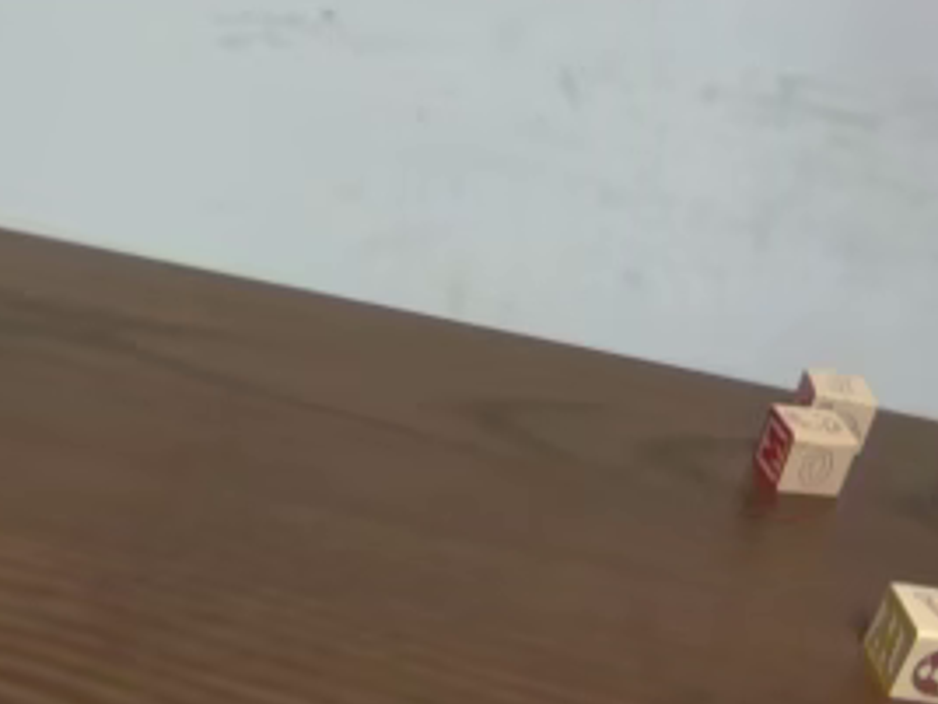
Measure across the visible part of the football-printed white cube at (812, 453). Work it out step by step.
Real span ≈ 3.8 cm
Endpoints: (762, 443), (851, 461)
Span in the image = √((851 - 762)² + (461 - 443)²) = 91 px
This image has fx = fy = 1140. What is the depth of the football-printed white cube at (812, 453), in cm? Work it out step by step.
Distance from the camera = focal length × real span / span in the image = 1140 × 3.8 / 91 = 47.6 cm
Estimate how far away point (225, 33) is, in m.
0.564
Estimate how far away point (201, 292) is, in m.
0.610
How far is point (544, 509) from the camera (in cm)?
47.2
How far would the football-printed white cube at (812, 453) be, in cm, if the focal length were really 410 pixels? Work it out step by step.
Distance from the camera = focal length × real span / span in the image = 410 × 3.8 / 91 = 17.1 cm
